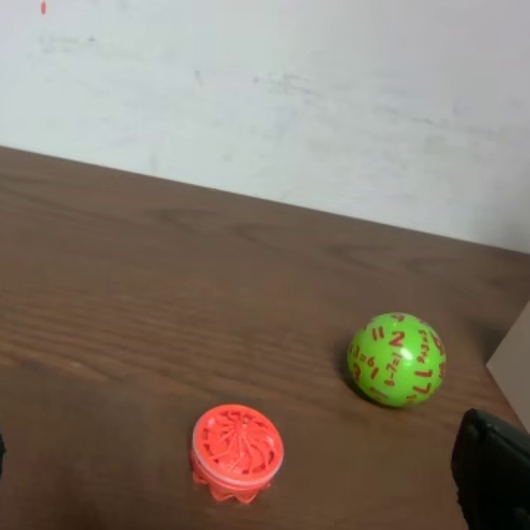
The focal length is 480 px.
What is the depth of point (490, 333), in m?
0.464
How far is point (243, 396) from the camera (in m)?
0.328
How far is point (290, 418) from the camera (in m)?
0.321
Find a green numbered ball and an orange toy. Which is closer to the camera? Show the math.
Green numbered ball: pixel (398, 351), depth: about 31.6 cm
Orange toy: pixel (237, 451), depth: about 26.2 cm
Depths: 26.2 < 31.6
Closer to the camera: orange toy
